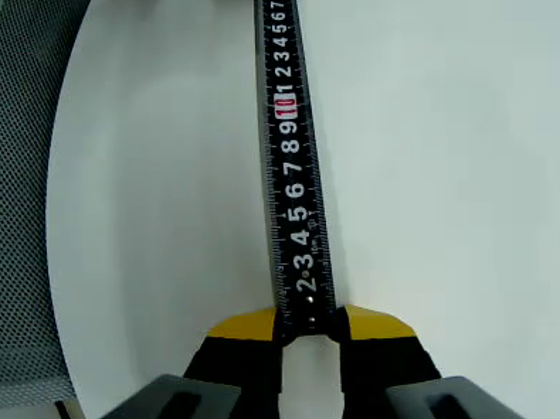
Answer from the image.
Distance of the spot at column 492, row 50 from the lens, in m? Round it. 0.13 meters.
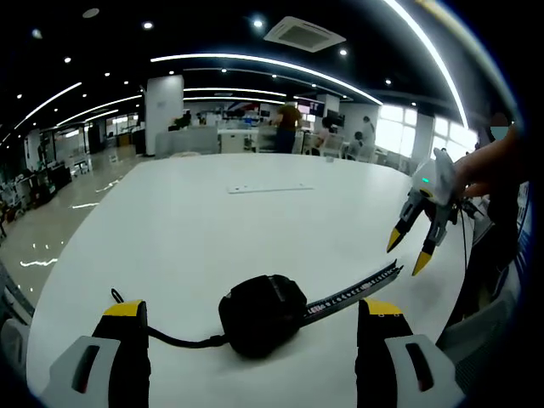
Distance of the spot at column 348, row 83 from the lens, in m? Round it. 3.68 meters.
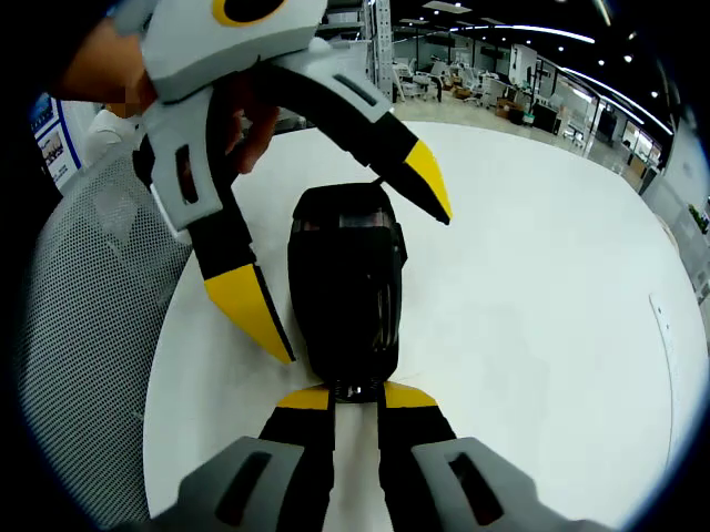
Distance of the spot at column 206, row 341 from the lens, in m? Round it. 0.14 meters.
